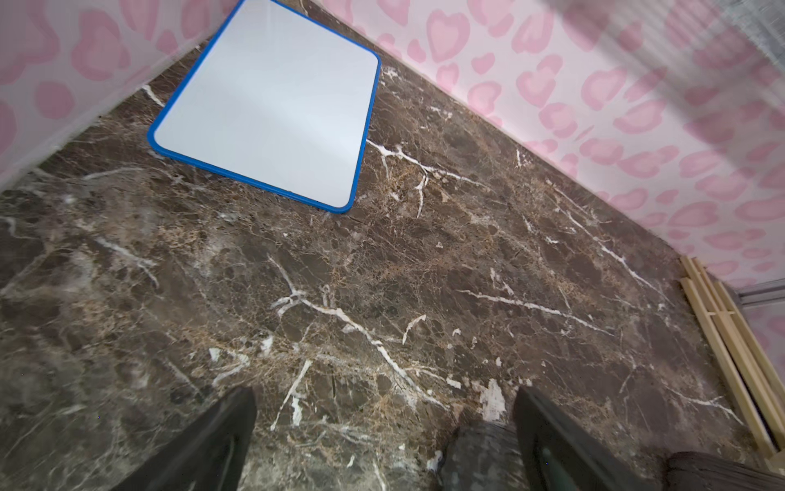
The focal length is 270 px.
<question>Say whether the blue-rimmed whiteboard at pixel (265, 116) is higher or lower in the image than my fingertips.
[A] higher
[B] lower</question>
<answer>A</answer>
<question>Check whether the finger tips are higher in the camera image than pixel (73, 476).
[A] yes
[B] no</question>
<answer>A</answer>
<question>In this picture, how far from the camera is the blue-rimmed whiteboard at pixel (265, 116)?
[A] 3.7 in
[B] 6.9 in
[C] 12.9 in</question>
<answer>C</answer>
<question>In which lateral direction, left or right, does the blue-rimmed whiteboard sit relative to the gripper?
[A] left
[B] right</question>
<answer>A</answer>
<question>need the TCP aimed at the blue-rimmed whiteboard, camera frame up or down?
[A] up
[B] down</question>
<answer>A</answer>
